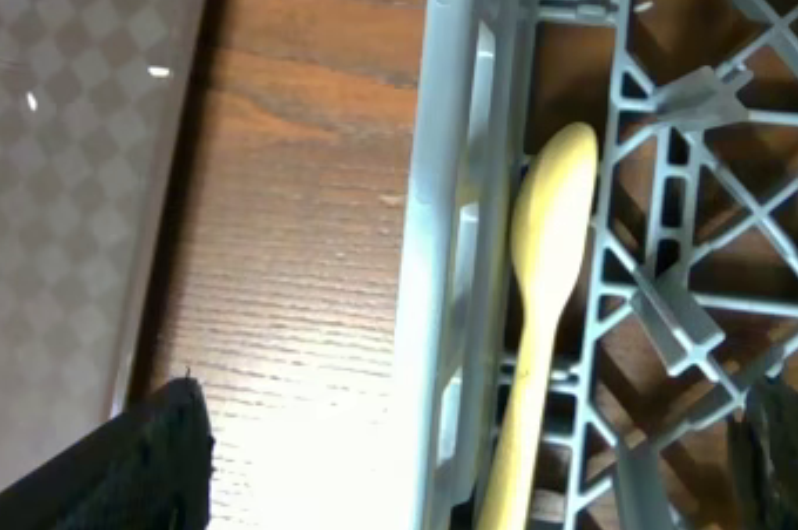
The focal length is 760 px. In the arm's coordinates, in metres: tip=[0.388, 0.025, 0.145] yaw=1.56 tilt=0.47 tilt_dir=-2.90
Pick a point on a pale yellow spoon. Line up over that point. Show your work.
Pale yellow spoon: at (550, 216)
Spot straight below the gripper: (519, 298)
Error right in the image ≈ 0.009 m
Error up in the image ≈ 0.023 m
Image right, in the arm's axes = (cos(yaw), sin(yaw)) = (cos(1.56), sin(1.56)) = (0.011, 1.000)
Image up, in the arm's axes = (-sin(yaw), cos(yaw)) = (-1.000, 0.011)
Move = error right × image right + error up × image up = 0.009 × (0.011, 1.000) + 0.023 × (-1.000, 0.011) = (-0.023, 0.009) m
New position = tip + move = (0.388, 0.025) + (-0.023, 0.009) = (0.365, 0.034) m
Distance to move = √((-0.023)² + 0.009²) = 0.025 m
Lined up before moving (within 0.02 m)? 0.025 ≥ 0.02, so no
